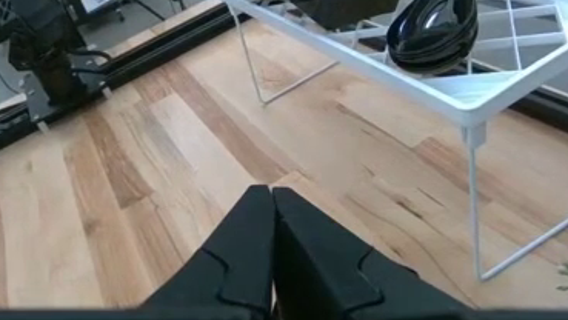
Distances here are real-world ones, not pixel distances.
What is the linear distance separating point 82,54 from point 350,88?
1.472 feet

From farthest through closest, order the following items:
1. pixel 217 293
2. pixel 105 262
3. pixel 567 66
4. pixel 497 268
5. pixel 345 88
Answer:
pixel 345 88 → pixel 105 262 → pixel 497 268 → pixel 567 66 → pixel 217 293

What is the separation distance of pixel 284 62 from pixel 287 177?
0.696 ft

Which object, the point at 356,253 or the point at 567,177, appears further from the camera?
the point at 567,177

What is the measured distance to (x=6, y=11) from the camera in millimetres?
601

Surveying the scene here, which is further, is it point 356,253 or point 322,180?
point 322,180

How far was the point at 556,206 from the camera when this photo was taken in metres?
0.385

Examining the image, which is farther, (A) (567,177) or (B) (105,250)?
(B) (105,250)

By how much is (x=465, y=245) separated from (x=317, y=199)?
0.396ft

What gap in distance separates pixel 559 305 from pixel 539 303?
0.011m

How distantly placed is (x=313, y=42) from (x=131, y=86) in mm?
404

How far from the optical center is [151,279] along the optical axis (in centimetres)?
41.7

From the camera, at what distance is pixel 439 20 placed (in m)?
0.289

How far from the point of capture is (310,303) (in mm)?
76

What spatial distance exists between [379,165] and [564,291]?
6.48 inches

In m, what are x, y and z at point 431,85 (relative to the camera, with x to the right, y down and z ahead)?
(0.079, -0.041, 0.281)

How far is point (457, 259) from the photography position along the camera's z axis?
371 mm

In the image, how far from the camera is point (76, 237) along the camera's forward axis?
48.2cm

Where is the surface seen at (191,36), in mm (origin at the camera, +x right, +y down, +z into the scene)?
(-143, -191, 746)

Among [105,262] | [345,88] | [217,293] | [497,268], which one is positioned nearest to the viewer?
[217,293]

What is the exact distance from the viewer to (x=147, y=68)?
720 millimetres

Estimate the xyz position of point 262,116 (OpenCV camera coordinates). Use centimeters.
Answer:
(-2.5, -4.9, 55.3)

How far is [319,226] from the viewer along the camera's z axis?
0.085 m
